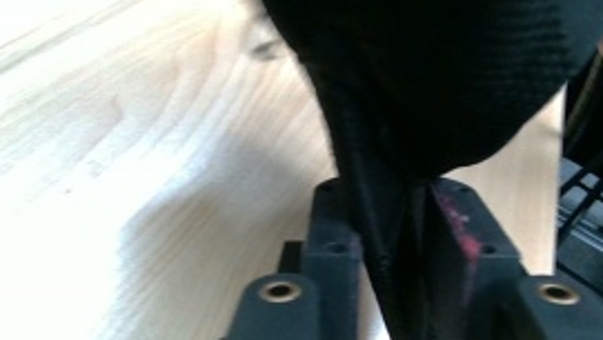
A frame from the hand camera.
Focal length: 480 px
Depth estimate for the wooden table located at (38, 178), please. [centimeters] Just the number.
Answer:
22.9
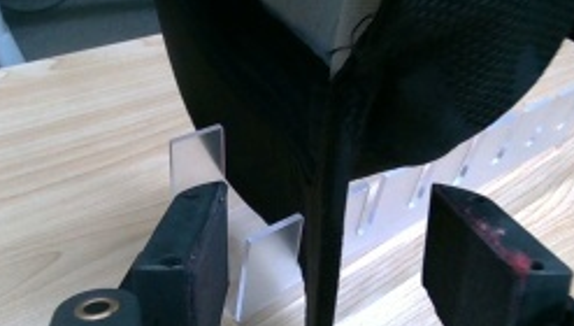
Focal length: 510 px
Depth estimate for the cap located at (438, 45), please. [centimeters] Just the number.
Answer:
8.2
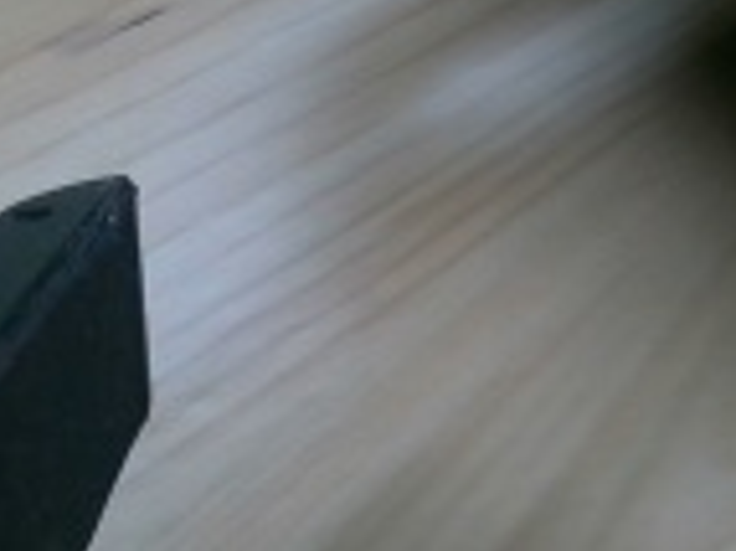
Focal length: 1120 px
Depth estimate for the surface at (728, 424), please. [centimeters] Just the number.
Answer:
15.9
